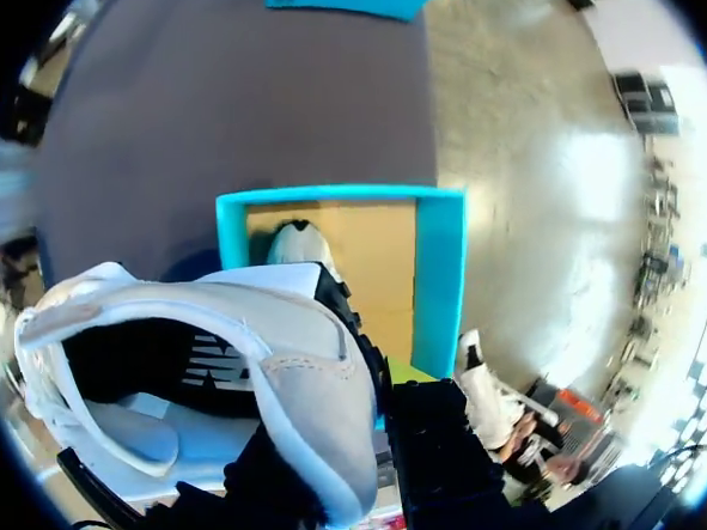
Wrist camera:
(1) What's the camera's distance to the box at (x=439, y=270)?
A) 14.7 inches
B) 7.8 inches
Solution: A
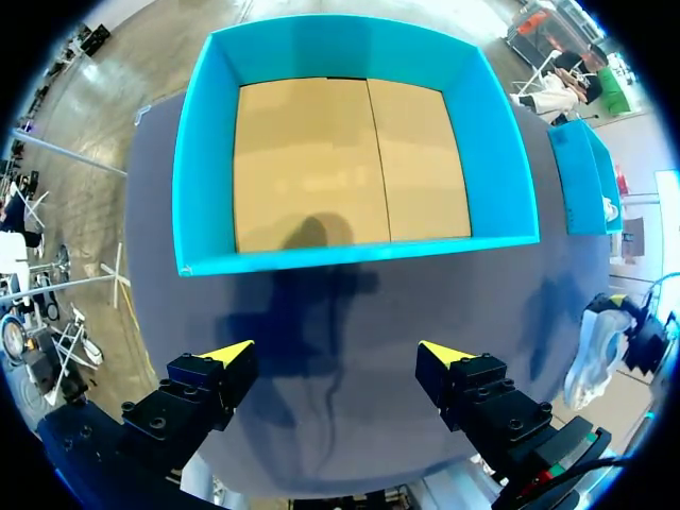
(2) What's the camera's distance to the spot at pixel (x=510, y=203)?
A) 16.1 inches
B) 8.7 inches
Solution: B
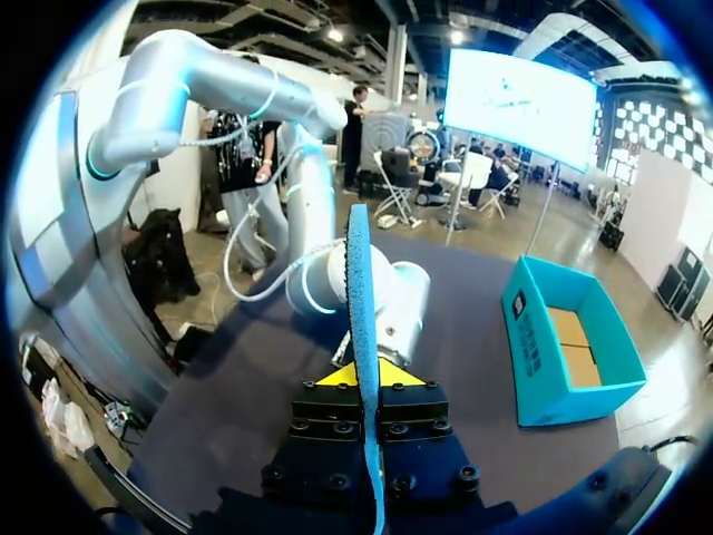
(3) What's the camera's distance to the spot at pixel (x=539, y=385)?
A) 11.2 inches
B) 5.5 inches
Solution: A
